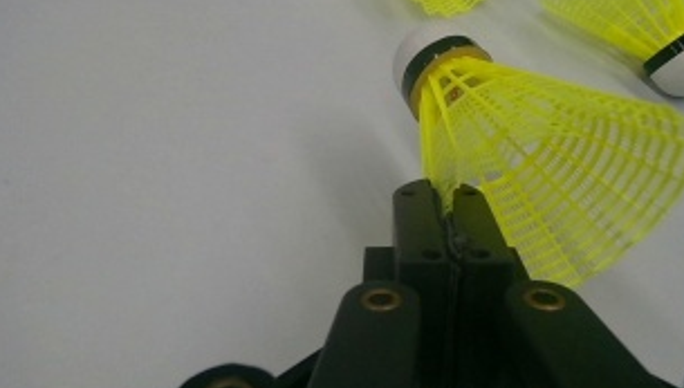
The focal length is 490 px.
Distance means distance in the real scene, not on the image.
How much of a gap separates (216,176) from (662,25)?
193 millimetres

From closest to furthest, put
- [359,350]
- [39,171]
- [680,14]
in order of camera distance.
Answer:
1. [359,350]
2. [39,171]
3. [680,14]

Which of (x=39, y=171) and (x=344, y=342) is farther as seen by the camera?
(x=39, y=171)

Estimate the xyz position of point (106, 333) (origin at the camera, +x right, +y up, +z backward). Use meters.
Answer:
(-0.063, -0.038, -0.139)

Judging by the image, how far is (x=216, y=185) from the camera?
0.169m

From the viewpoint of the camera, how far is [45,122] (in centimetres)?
18.1

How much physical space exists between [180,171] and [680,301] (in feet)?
0.566

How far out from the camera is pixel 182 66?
20.1cm

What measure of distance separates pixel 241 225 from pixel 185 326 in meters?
0.035

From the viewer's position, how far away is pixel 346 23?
0.734 ft

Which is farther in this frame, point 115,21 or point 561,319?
point 115,21

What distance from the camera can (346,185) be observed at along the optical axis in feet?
0.561

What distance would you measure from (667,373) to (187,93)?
190 millimetres

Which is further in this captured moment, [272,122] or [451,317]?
[272,122]

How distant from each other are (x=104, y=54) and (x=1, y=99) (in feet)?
0.127

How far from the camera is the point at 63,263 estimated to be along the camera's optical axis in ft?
0.495

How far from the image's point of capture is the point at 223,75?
0.656 feet

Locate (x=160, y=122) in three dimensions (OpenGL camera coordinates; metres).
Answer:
(-0.065, 0.026, -0.184)

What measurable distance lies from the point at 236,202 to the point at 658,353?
0.462 feet

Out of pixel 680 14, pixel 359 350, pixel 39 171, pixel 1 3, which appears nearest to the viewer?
pixel 359 350

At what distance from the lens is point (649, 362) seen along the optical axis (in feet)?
0.449

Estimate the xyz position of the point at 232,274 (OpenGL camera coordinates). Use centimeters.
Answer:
(-3.2, -2.4, -15.0)

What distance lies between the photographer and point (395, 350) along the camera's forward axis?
0.060 m
